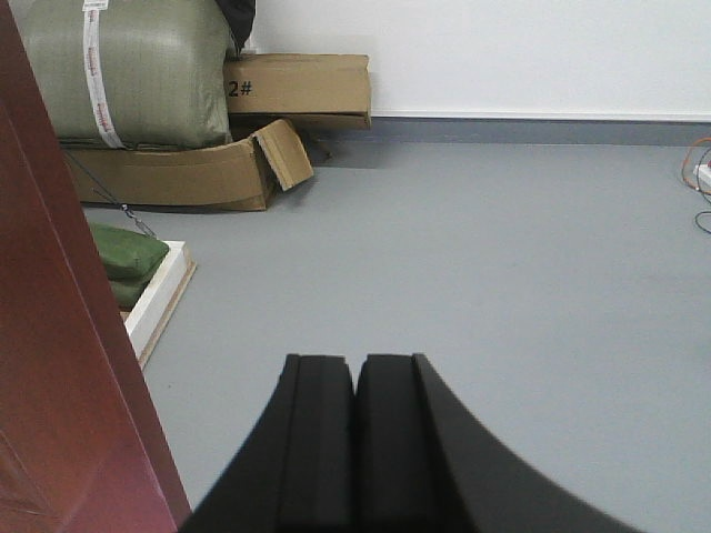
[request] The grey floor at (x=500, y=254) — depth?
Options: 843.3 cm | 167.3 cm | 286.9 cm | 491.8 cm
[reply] 167.3 cm
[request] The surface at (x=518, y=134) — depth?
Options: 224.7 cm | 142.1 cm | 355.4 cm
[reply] 224.7 cm
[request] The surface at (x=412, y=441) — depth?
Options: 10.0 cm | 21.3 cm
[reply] 10.0 cm
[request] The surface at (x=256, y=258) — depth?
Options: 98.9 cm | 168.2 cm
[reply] 168.2 cm
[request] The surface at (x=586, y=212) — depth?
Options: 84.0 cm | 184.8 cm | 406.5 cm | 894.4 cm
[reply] 184.8 cm
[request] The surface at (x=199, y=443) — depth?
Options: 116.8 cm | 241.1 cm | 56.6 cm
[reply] 116.8 cm
